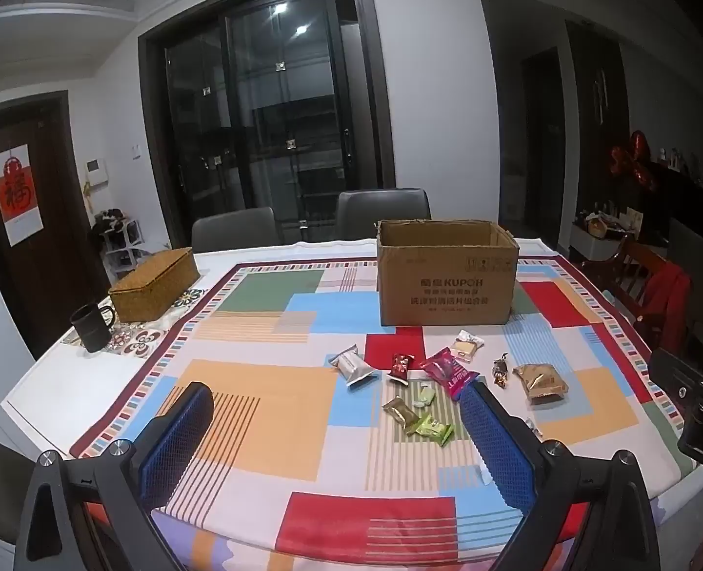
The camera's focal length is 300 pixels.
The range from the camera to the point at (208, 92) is 147.3 cm.
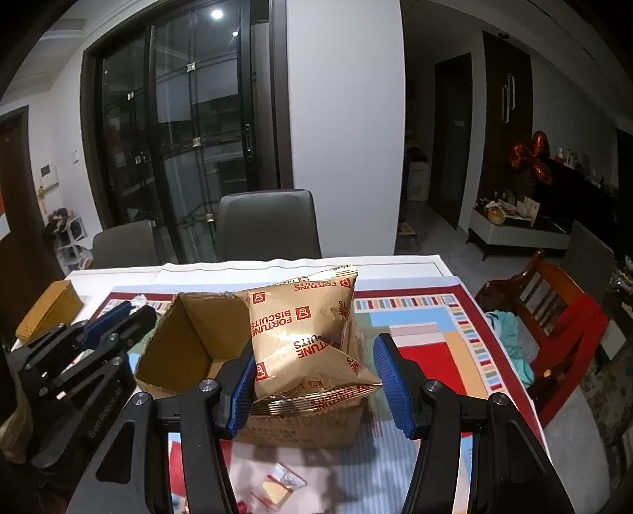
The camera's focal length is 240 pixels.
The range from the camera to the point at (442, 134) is 251.7 cm.
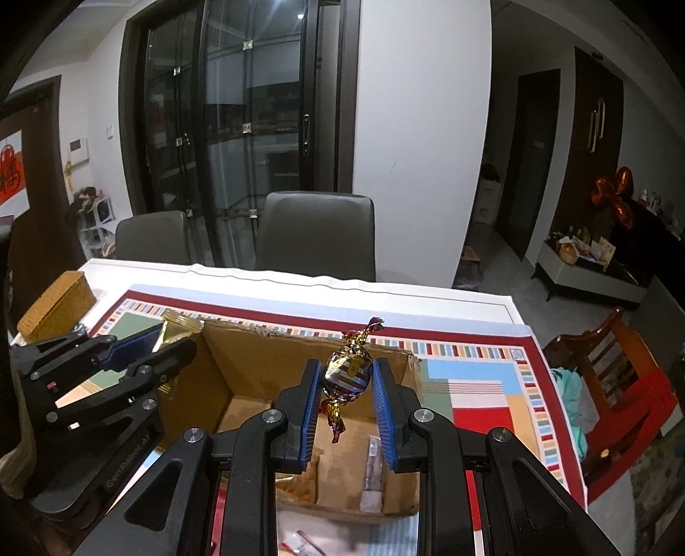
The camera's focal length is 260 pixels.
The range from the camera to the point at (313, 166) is 121.7 cm.
